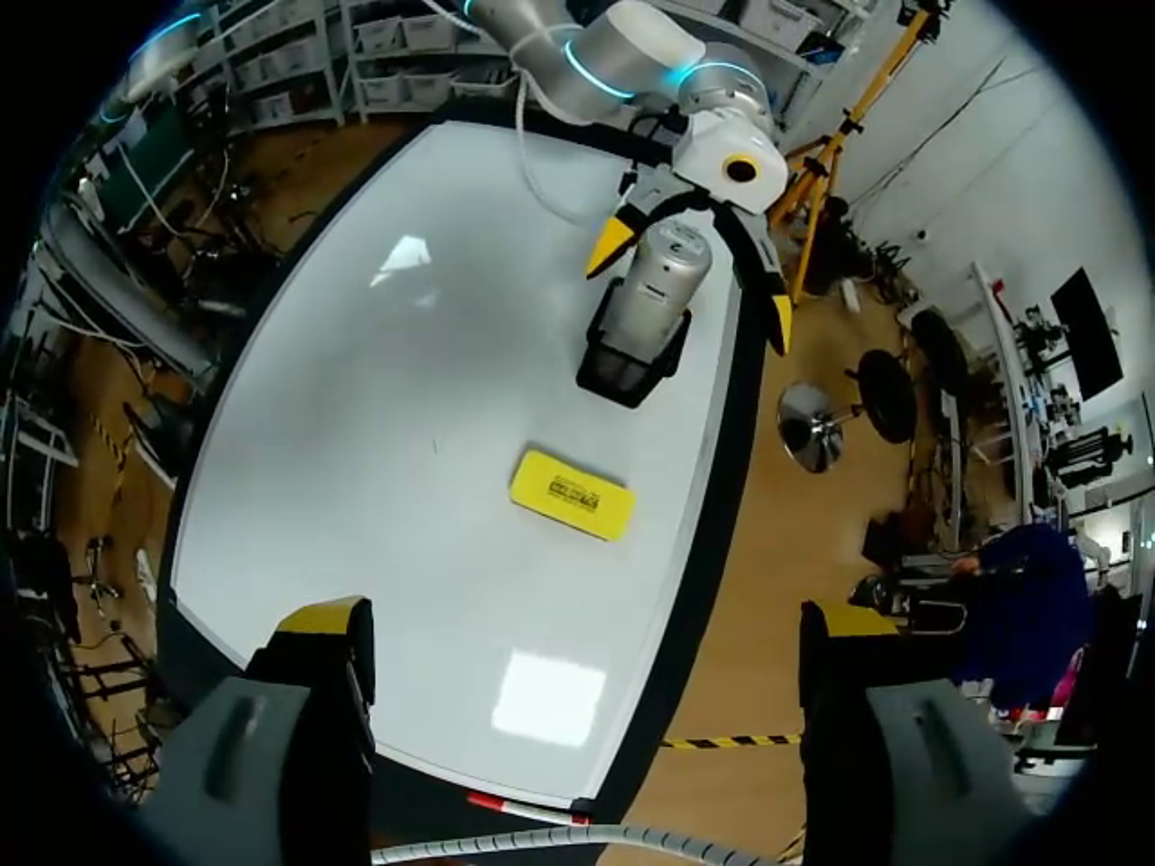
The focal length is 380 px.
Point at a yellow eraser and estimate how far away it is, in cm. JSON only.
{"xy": [551, 488], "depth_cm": 33.3}
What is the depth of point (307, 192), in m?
1.297
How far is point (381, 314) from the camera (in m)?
0.374
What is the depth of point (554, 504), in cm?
33.0
